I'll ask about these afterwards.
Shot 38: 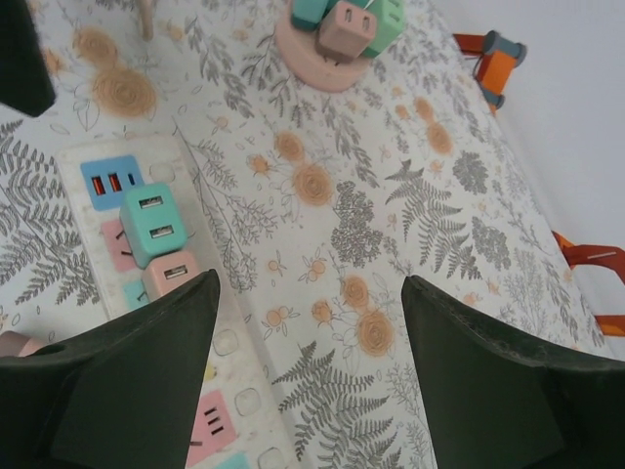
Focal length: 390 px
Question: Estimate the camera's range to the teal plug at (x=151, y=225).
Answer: ~8.3 inches

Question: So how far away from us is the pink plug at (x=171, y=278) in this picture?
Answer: ~8.3 inches

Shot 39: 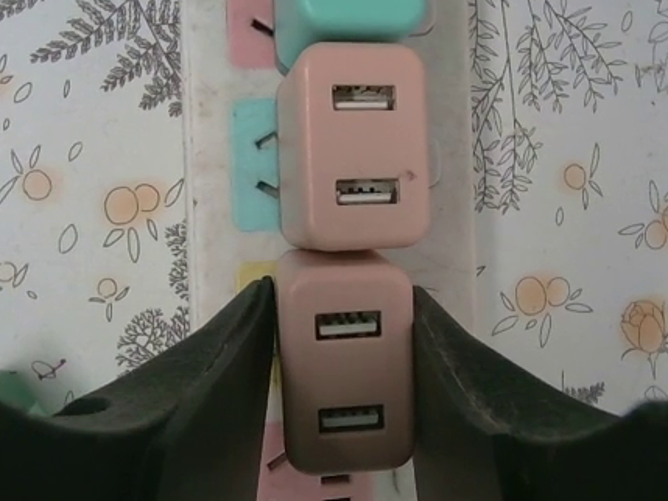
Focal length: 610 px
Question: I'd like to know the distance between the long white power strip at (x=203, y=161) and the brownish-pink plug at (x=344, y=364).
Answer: ~2.7 inches

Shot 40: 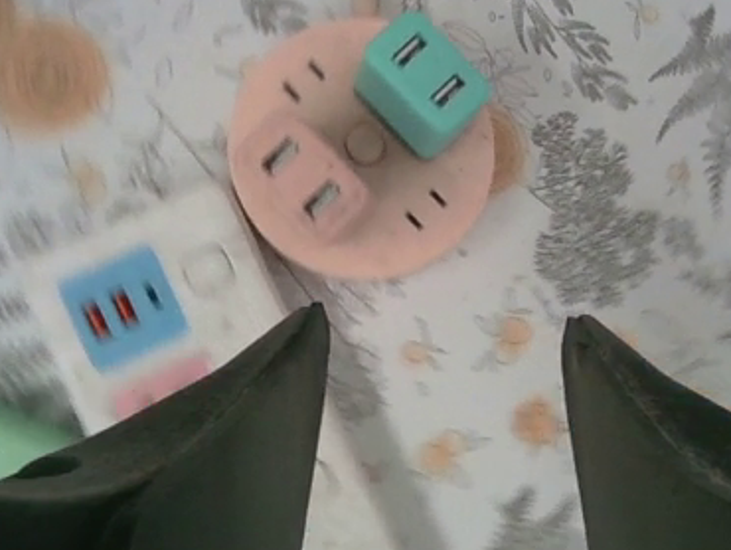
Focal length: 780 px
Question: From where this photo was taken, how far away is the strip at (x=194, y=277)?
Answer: ~11.2 inches

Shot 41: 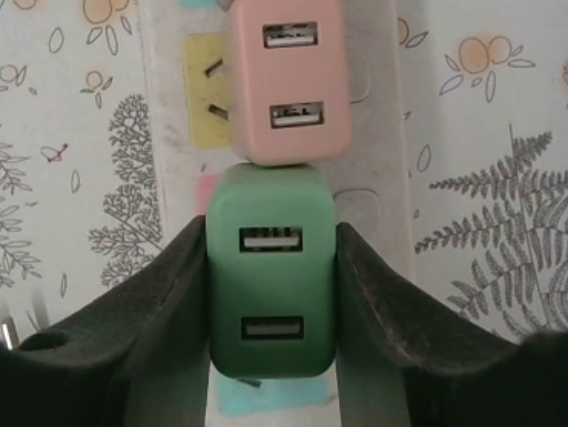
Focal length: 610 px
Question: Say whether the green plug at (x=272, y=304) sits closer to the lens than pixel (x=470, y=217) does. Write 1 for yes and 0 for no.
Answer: 1

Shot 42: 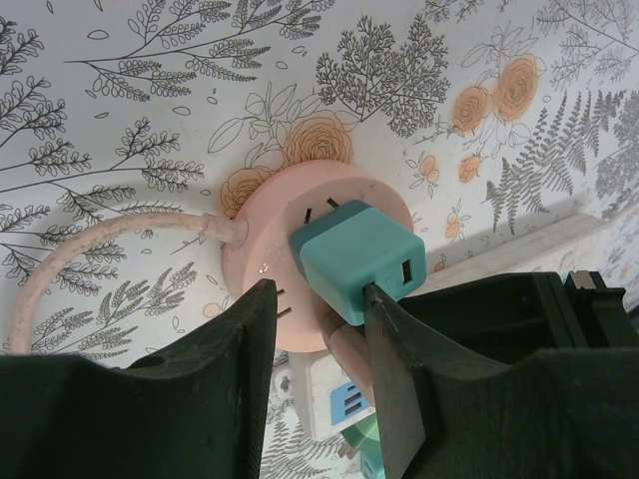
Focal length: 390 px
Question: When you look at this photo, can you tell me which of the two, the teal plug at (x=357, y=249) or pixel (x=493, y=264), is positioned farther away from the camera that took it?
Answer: pixel (x=493, y=264)

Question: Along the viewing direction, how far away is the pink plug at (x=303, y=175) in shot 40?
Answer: ~9.4 inches

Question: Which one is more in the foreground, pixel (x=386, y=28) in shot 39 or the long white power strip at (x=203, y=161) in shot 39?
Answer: pixel (x=386, y=28) in shot 39

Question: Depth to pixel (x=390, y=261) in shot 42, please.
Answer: ~5.6 inches

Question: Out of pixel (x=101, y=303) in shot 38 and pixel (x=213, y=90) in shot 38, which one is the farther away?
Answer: pixel (x=213, y=90) in shot 38

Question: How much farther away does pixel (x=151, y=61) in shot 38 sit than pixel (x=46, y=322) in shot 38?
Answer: ~3.1 inches

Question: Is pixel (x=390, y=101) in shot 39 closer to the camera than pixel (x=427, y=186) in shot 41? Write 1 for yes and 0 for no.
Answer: 1

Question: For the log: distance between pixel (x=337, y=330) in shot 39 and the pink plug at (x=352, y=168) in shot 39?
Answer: ~1.2 inches

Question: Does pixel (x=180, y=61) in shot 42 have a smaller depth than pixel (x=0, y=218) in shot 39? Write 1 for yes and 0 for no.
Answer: 1

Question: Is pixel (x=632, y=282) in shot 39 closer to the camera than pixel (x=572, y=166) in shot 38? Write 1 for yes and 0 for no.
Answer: 1

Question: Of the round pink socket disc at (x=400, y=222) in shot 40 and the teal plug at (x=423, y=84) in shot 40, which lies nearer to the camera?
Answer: the teal plug

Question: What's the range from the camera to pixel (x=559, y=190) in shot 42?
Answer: ~12.8 inches

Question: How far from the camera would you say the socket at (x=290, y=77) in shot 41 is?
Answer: ~5.0 inches

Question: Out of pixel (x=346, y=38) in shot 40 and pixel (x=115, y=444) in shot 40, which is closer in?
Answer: pixel (x=115, y=444) in shot 40

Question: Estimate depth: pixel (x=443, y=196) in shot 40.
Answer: ~11.6 inches

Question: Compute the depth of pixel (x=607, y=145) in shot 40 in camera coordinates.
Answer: ~13.0 inches

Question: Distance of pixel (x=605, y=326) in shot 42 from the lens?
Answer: ~5.5 inches

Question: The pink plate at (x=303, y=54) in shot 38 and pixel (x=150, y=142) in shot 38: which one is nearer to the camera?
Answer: pixel (x=150, y=142) in shot 38

